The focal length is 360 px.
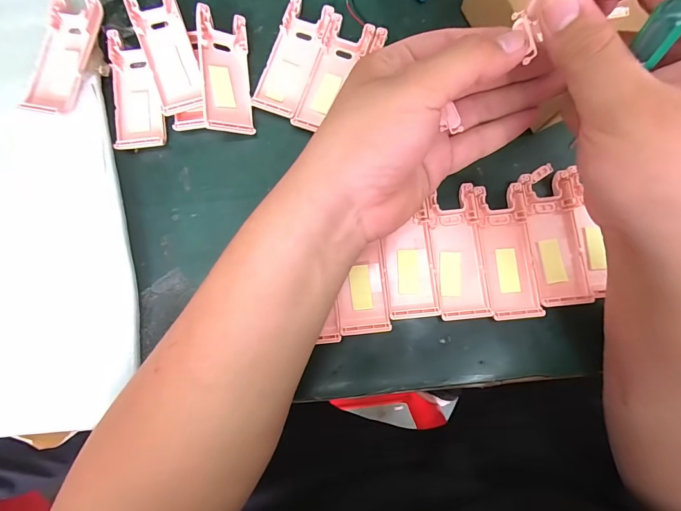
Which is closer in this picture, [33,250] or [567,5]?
[567,5]

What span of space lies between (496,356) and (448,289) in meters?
0.063

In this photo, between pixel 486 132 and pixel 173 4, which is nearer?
pixel 486 132

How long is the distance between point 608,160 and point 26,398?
4.241 feet

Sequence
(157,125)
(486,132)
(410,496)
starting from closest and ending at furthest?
(486,132) < (157,125) < (410,496)

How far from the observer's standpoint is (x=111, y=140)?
284mm

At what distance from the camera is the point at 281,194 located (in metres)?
0.179

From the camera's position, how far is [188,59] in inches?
11.65

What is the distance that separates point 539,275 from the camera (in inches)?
11.06

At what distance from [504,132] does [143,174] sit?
272 millimetres

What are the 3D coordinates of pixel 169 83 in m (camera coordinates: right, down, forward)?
(-0.140, -0.141, 0.292)

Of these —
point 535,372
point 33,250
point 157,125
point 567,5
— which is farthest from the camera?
point 33,250

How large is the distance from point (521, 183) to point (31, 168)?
55.9 centimetres

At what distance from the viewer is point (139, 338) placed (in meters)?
0.275

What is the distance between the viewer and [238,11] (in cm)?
30.9

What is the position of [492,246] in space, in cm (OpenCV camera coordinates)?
(12.1, -0.7, 28.4)

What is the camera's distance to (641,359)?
218 mm

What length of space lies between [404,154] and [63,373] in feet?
4.141

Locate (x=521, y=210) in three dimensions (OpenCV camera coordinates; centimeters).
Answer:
(14.3, -3.6, 28.3)

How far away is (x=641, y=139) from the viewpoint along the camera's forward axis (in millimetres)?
144

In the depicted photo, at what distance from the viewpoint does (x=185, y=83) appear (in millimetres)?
294

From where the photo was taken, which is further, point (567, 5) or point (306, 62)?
point (306, 62)

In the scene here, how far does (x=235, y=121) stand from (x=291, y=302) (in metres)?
0.178
